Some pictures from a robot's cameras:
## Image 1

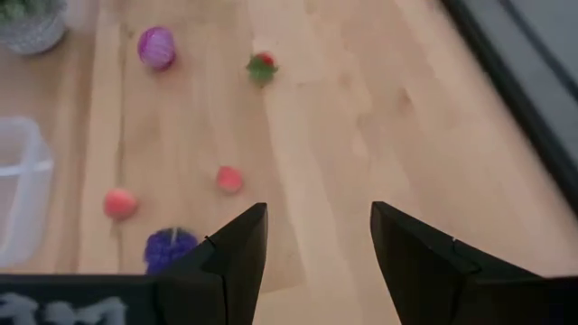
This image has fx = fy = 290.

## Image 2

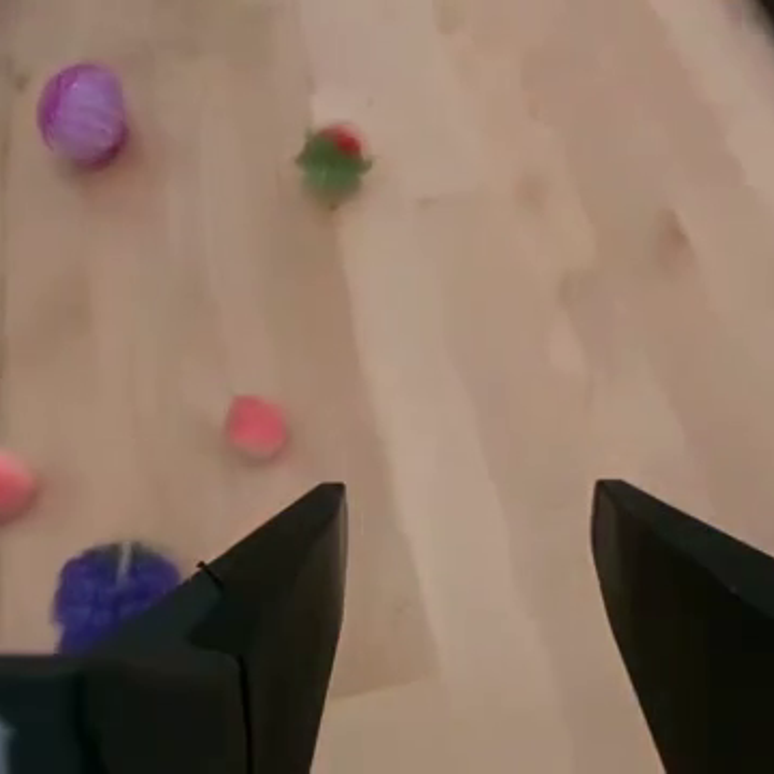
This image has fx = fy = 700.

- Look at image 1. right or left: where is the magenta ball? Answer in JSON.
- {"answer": "left"}
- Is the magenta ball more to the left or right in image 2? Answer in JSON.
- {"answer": "left"}
